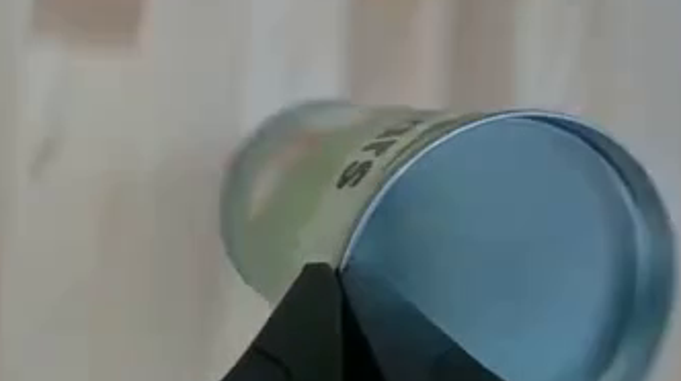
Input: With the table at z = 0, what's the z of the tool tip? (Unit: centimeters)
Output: 18.0
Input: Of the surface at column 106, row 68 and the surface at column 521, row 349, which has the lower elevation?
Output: surface at column 106, row 68
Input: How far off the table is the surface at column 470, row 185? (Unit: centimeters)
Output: 16.1
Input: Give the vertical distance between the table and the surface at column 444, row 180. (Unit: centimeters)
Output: 16.1
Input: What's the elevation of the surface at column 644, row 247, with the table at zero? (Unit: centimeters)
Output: 15.9
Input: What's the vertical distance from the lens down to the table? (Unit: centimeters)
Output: 28.8
